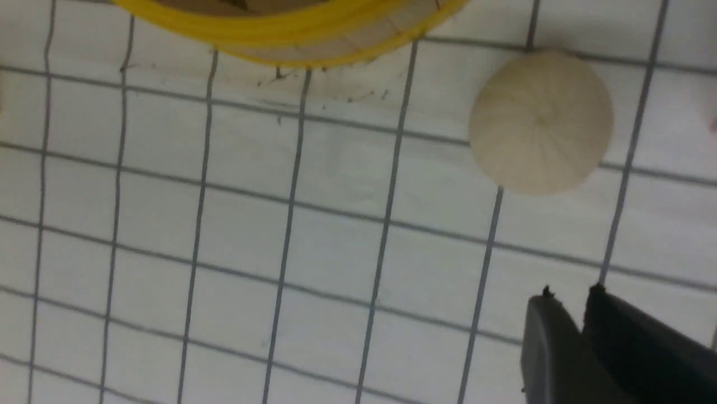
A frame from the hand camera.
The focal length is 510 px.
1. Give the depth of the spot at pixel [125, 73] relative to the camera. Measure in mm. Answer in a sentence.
The distance from the camera to the spot at pixel [125, 73] is 276 mm.
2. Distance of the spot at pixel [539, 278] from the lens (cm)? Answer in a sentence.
From the viewpoint of this photo, the spot at pixel [539, 278] is 22.5 cm away.
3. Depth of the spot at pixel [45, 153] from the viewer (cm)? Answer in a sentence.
The distance between the lens and the spot at pixel [45, 153] is 30.1 cm.
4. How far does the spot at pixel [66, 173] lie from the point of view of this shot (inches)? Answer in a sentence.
The spot at pixel [66, 173] appears at a camera distance of 11.7 in.
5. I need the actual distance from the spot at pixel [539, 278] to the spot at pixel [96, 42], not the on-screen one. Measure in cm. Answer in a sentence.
The direct distance between the spot at pixel [539, 278] and the spot at pixel [96, 42] works out to 26.2 cm.
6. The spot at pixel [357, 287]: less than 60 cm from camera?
Yes
